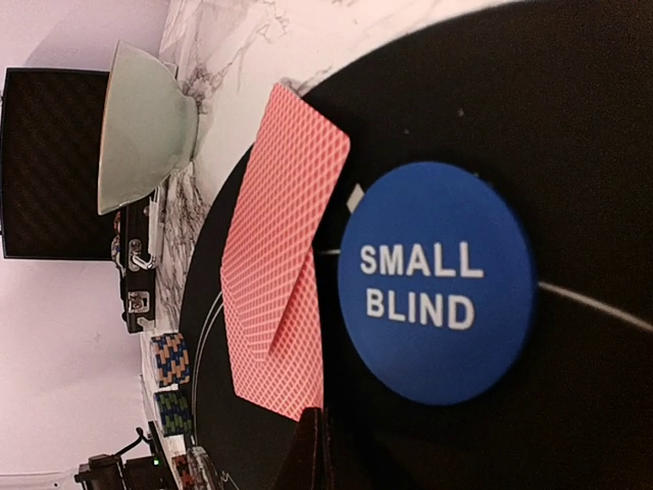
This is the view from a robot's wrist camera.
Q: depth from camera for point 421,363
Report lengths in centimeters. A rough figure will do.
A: About 7 cm from the camera.
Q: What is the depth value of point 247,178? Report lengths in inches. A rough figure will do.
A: Somewhere near 5 in.
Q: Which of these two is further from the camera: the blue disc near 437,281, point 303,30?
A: point 303,30
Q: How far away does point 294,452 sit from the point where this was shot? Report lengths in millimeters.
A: Its depth is about 69 mm.
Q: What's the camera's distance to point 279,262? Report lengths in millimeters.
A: Depth: 112 mm.
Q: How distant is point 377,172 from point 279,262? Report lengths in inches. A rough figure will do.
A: approx 2 in
